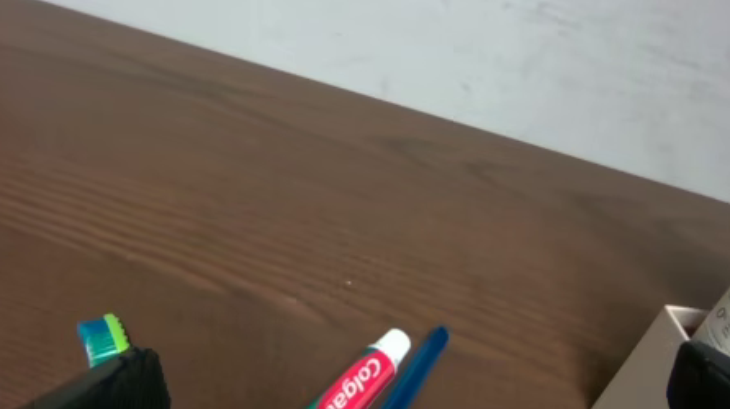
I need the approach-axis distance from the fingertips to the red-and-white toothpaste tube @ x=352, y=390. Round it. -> Around 0.12 metres to go.
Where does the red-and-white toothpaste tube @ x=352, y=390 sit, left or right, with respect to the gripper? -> I'd say left.
